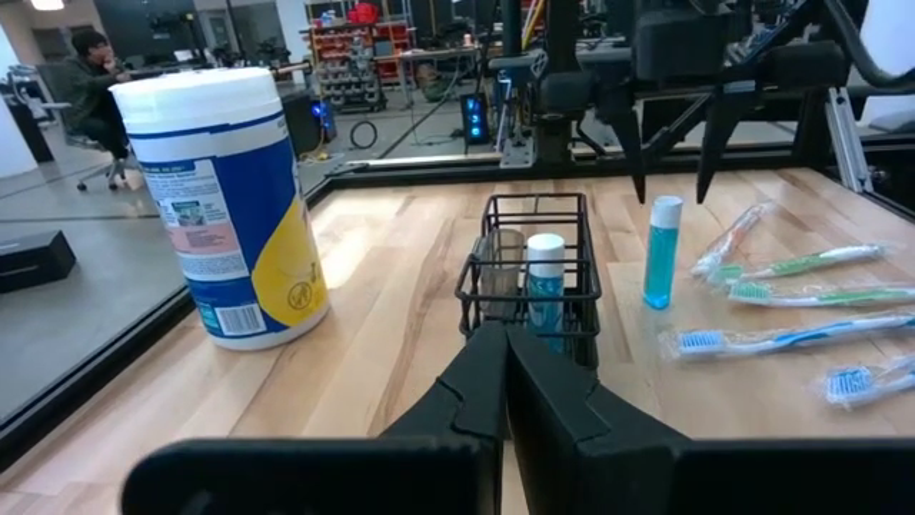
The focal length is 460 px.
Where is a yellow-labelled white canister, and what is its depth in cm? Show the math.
Location: (222, 200)
Edge pixels: (164, 226), (297, 179)
Size in the image = sqrt((297 - 164)**2 + (226 - 179)**2) = 141 px
Actual size ~ 10.6 cm
Distance = focal length * actual size / size in the image = 460 * 10.6 / 141 = 34.6 cm
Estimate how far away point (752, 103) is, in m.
0.315
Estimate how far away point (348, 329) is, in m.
0.420
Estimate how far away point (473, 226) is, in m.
0.596
